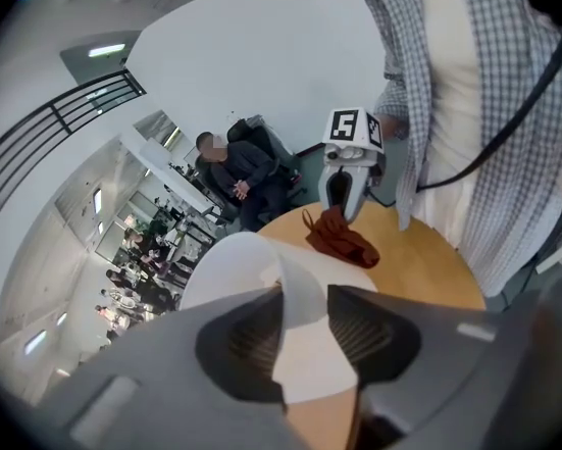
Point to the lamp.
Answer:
[234,269]

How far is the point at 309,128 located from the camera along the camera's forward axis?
1.914 meters

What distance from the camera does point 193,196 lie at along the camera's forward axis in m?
2.283

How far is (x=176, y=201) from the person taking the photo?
2.987 metres

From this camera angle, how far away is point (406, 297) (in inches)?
10.79

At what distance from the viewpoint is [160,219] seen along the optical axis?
12.369 feet

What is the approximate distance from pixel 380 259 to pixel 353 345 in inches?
13.95

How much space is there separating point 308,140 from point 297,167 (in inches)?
18.17

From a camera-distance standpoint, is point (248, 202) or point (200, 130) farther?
point (200, 130)

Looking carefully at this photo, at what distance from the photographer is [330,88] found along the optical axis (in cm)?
143.9

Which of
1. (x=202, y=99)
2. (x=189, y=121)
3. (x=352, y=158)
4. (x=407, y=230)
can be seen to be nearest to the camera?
(x=352, y=158)

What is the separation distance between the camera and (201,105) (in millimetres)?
1810

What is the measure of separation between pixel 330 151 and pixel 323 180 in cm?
5.3

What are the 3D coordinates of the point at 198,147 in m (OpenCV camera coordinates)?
(-0.651, -0.582, 1.036)

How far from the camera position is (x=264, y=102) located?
5.633 ft

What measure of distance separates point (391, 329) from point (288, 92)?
2.329 m

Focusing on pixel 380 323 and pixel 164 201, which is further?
pixel 164 201

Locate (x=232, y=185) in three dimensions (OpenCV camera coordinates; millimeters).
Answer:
(-451, -357, 1347)
